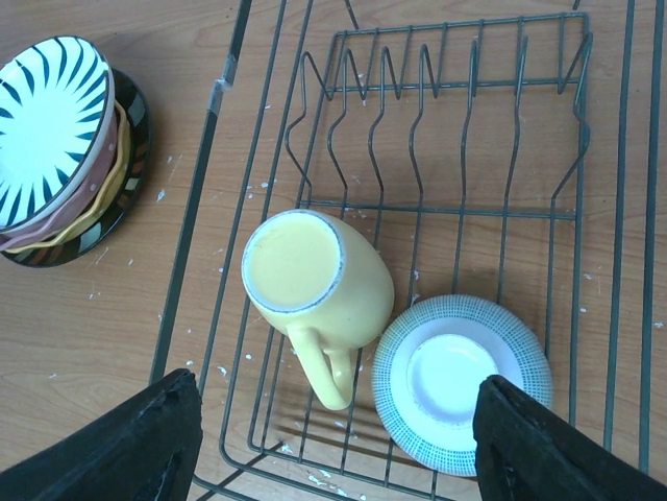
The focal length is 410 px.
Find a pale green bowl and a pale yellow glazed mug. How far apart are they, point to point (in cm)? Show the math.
Pale green bowl: at (459, 380), depth ≈ 21.3 cm
Pale yellow glazed mug: at (313, 278), depth ≈ 20.4 cm
Offset across the image ≈ 9.3 cm
Depth offset = 21.3 - 20.4 = 0.9 cm
Total distance = √(offset across the image² + depth offset²) = √(9.3² + 0.9²) = 9.3 cm
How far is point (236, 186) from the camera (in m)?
0.378
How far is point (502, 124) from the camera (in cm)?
31.6
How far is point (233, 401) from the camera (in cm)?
33.0
